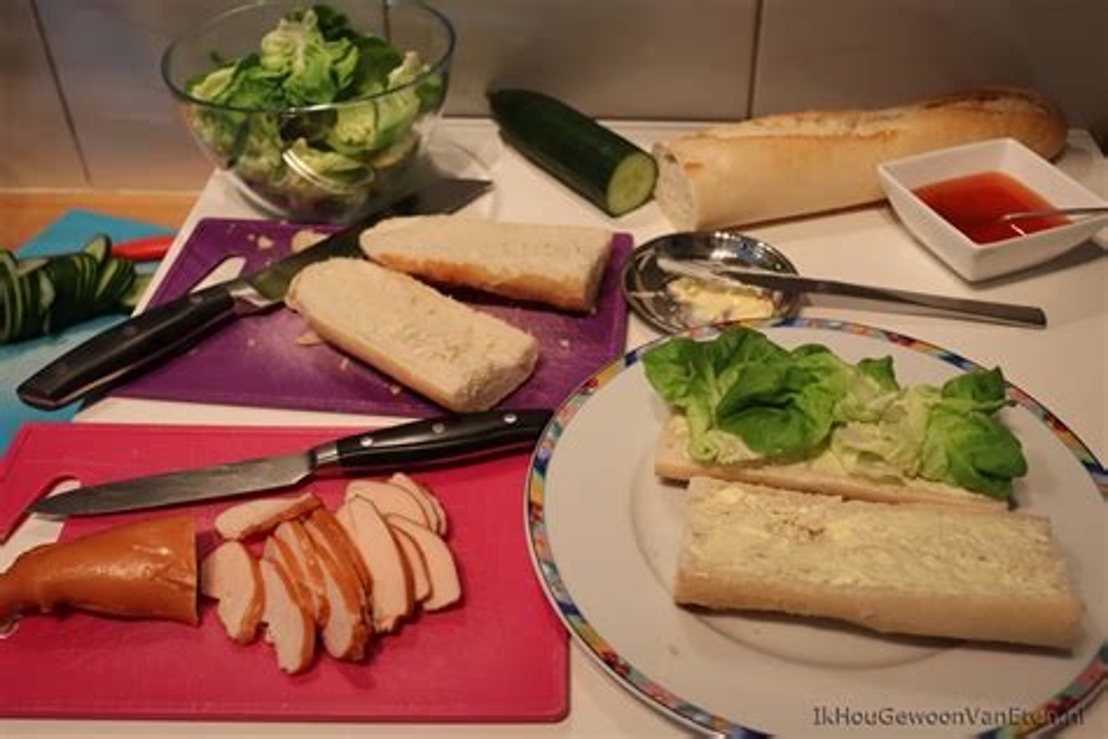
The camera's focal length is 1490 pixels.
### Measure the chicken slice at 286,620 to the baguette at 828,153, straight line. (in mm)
About 404 millimetres.

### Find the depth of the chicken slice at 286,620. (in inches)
About 25 inches.

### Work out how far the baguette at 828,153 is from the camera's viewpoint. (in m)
About 0.83 metres.

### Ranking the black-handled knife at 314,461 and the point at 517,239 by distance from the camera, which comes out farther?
The point at 517,239.

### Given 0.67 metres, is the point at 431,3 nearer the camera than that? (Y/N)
N.

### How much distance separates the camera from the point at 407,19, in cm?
About 90 centimetres.

